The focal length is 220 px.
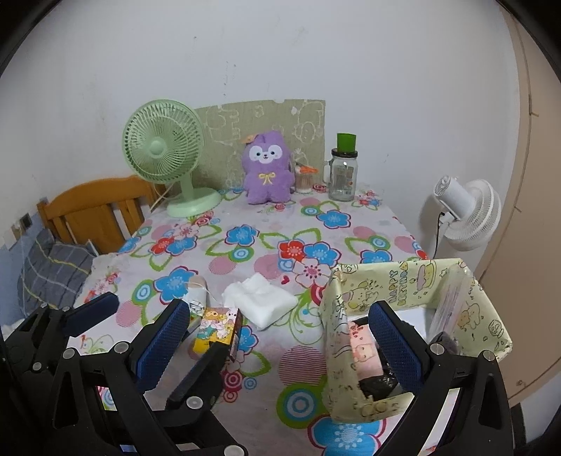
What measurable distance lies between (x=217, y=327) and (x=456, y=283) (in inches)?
12.45

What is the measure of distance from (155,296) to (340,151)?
533mm

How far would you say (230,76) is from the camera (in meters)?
0.494

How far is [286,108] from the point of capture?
0.562 m

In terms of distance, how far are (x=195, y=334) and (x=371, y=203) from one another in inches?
21.21

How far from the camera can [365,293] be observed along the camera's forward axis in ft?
0.786

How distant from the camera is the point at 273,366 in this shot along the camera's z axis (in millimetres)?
229

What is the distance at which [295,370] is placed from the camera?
223 millimetres

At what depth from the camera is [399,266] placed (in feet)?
0.726

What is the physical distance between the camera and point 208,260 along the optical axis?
1.307ft

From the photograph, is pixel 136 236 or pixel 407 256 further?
pixel 136 236

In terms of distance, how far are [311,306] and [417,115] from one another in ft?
2.355

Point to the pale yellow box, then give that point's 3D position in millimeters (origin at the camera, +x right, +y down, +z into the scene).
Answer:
[403, 280], at (153, 49, 230)

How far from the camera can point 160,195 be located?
2.210ft

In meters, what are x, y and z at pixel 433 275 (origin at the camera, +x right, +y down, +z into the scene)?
(0.199, 0.045, 0.225)

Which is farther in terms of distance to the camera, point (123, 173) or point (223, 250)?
point (123, 173)

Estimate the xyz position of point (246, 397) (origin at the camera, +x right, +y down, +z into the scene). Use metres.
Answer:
(-0.036, 0.177, 0.195)

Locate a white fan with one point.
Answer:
(466, 214)

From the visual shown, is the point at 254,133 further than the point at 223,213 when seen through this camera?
Yes
